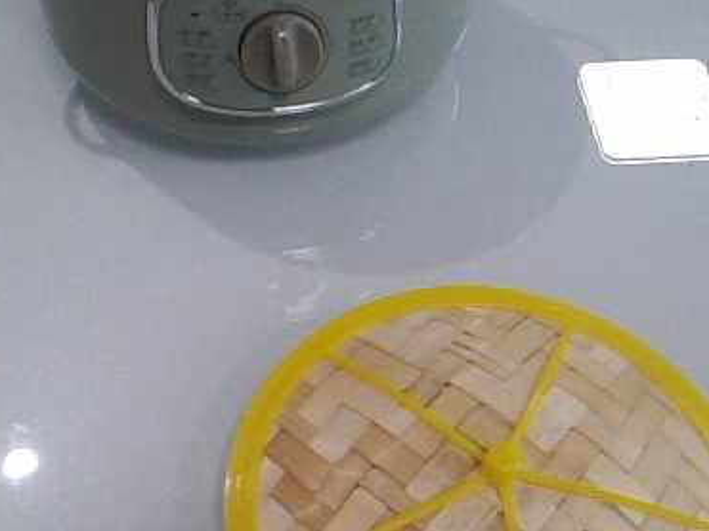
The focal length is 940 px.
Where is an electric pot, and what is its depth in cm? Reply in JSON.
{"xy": [218, 31], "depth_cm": 43.6}
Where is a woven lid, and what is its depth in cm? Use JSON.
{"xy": [448, 417], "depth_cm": 39.1}
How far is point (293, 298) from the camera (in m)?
0.473
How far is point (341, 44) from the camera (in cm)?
45.0
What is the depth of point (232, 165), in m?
0.525
